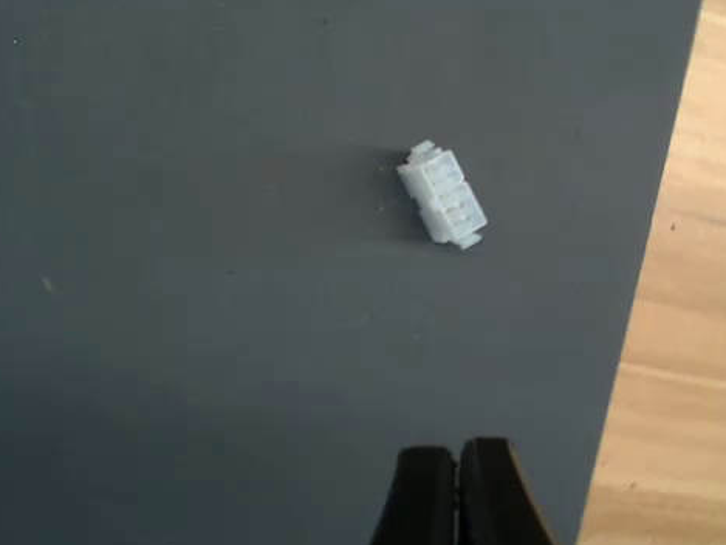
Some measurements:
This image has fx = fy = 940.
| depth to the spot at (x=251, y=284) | 10.4 inches |
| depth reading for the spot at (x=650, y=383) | 11.3 inches |
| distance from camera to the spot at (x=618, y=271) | 11.1 inches |
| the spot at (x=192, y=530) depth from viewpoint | 10.5 inches |
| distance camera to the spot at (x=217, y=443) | 10.5 inches |
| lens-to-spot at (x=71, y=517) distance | 10.3 inches |
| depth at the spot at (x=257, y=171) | 10.3 inches |
